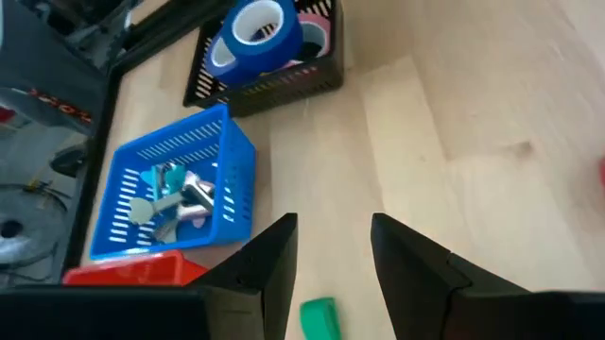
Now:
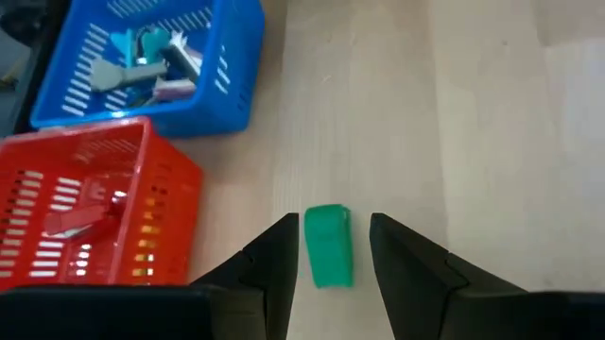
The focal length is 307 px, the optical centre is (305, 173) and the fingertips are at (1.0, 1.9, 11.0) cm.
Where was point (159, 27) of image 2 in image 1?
[176, 163]
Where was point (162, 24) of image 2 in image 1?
[178, 159]
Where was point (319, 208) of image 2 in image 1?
[310, 302]
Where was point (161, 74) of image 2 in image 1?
[181, 201]
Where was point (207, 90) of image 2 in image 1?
[219, 227]
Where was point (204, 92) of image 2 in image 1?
[218, 228]
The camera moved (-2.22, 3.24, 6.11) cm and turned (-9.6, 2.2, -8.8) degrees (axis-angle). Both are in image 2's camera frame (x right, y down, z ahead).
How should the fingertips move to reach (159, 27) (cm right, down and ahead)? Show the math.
Match in image 1: (176, 163)
Lens distortion: small
With the camera's turn undone = (176, 163) rotated by (9.6, -2.2, 8.8) degrees = (166, 89)
Parallax in y = 89 - 27 = 62 px
Pixels from centre = 89 - 173 = -84 px
Depth = (focal length * move down - pixels from centre * move ahead) / parallax = (307 * 3.24 - (-84) * 6.11) / 62 = (994.68 - (-513.24)) / 62 = 1507.92 / 62 = 24.3 cm
Right of the camera ≈ -11.8 cm
Down from the camera ≈ -11.7 cm
Offset = (right, down, depth) - fingertips = (-11.8, -11.7, 24.3) - (1.0, 1.9, 11.0) = (-12.8, -13.6, 13.3) cm
Between the fingers? no
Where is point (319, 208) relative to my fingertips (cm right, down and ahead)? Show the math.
Match in image 1: (310, 302)
Lens distortion: small
With the camera's turn undone = (310, 302) rotated by (9.6, -2.2, 8.8) degrees = (283, 244)
Parallax in x = 283 - 319 = -36 px
Pixels from centre = 283 - 305 = -22 px
Depth = (focal length * move right - pixels from centre * move ahead) / parallax = (307 * (-2.22) - (-22) * 6.11) / (-36) = (-681.54 - (-134.42)) / (-36) = -547.12 / (-36) = 15.2 cm
Right of the camera = (x - centre x) * depth / focal length = (319 - 305) * 15.2 / 307 = 0.7 cm
Down from the camera = (y - centre y) * depth / focal length = (208 - 173) * 15.2 / 307 = 1.7 cm
Offset = (right, down, depth) - fingertips = (0.7, 1.7, 15.2) - (1.0, 1.9, 11.0) = (-0.3, -0.2, 4.2) cm
Between the fingers? no
